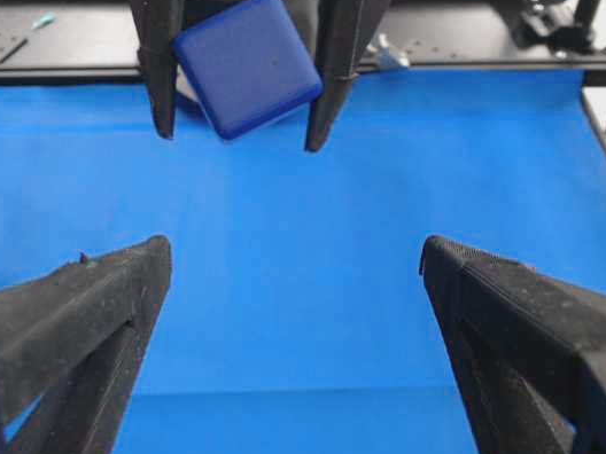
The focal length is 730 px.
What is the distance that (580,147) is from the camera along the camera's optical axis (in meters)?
0.632

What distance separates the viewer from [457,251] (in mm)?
147

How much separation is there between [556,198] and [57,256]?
0.388 m

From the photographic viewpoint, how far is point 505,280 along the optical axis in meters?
0.126

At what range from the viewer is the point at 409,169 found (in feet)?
1.985

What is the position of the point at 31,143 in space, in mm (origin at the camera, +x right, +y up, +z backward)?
(-228, 70, -608)

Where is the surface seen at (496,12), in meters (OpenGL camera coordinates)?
(0.204, 0.227, -0.774)

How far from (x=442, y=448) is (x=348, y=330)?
0.099 m

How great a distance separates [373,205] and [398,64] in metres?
0.155

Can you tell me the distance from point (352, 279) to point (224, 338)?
0.103 metres

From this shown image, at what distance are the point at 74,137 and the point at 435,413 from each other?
1.223 feet

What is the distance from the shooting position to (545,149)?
0.629m

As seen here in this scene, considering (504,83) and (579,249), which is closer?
(579,249)

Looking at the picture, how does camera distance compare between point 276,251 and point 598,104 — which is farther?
point 598,104

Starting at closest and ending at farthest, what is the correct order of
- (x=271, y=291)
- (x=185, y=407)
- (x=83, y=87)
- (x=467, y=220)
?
(x=185, y=407) < (x=271, y=291) < (x=467, y=220) < (x=83, y=87)

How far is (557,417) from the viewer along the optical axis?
12.8cm

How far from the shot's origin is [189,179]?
0.587 metres

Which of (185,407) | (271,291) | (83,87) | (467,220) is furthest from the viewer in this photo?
(83,87)

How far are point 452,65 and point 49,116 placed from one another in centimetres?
36.3

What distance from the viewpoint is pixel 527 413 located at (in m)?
0.129

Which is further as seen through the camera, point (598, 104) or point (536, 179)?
point (598, 104)

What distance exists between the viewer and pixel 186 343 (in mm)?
482

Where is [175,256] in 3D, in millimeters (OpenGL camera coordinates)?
(-94, -21, -533)
